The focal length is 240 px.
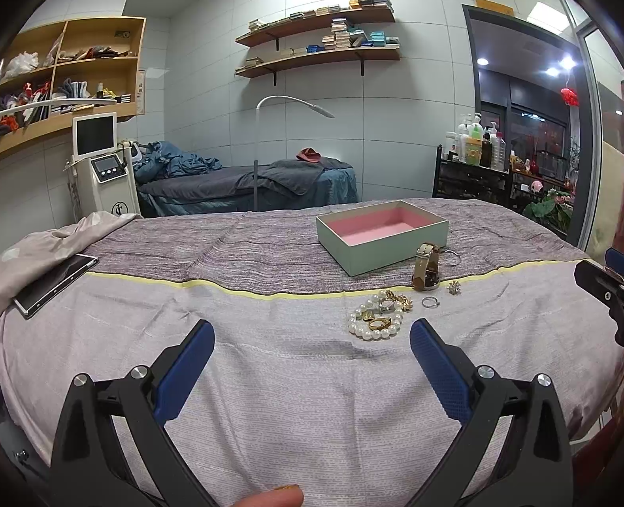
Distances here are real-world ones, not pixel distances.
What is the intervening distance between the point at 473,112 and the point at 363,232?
1321 millimetres

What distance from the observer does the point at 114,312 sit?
0.252 meters

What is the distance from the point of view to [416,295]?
287mm

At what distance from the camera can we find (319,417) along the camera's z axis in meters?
0.156

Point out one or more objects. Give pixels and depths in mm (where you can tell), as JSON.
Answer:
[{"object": "pale green box", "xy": [380, 237]}, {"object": "wristwatch", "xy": [426, 268], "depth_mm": 283}, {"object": "pearl bracelet", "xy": [376, 322]}, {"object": "bed", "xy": [272, 375], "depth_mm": 192}, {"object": "small brooch", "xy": [454, 288], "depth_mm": 277}, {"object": "tablet", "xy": [54, 284]}]

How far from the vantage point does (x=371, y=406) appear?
0.159 meters

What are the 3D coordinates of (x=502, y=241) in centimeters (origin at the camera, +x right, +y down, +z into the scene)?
(39.4, -2.4, 38.8)

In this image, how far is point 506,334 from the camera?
0.183m

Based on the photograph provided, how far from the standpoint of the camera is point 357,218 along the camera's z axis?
48.0 cm

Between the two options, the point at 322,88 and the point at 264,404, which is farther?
the point at 322,88

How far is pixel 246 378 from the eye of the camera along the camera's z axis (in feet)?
0.614

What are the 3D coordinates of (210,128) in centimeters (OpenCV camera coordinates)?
(-96.7, -118.8, 194.1)

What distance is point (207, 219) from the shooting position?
2.023 ft

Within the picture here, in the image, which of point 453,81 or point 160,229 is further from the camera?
point 453,81

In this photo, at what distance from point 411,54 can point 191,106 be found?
6.817ft

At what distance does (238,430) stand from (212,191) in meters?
1.276

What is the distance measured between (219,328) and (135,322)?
12.6cm

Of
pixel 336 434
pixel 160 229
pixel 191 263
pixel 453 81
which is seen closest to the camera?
pixel 336 434
